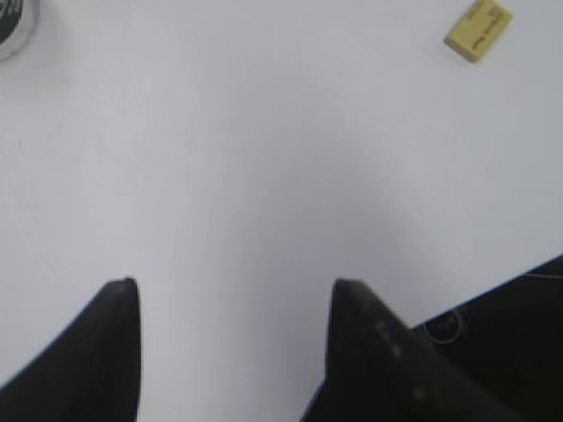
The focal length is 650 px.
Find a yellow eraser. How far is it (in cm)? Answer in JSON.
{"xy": [485, 21], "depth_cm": 36.4}
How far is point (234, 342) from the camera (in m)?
0.357
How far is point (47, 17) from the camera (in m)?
0.391
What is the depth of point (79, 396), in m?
0.081
